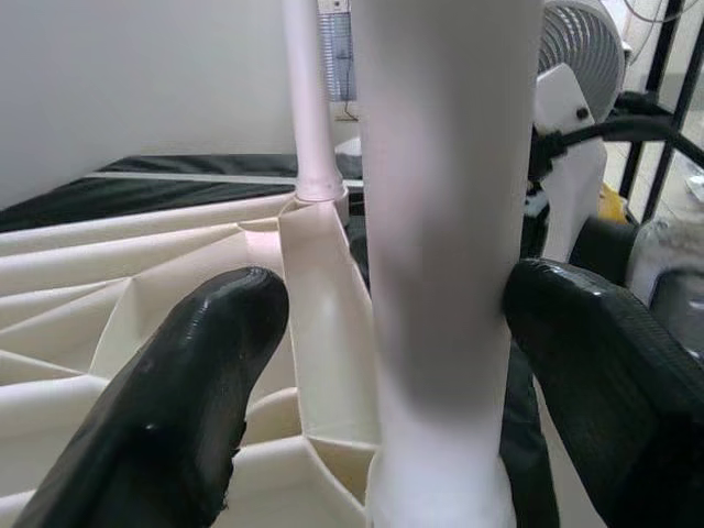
The spot at 252,297 is less than 200 millimetres from camera, true? Answer yes or no. Answer: yes
Is it the spot at 464,424 or the spot at 410,20 that's farther from the camera? Answer: the spot at 464,424
Give me the depth of the spot at 644,317. Answer: 67 millimetres
Could you estimate how far the spot at 483,152 is from the camera? Answer: 85 millimetres
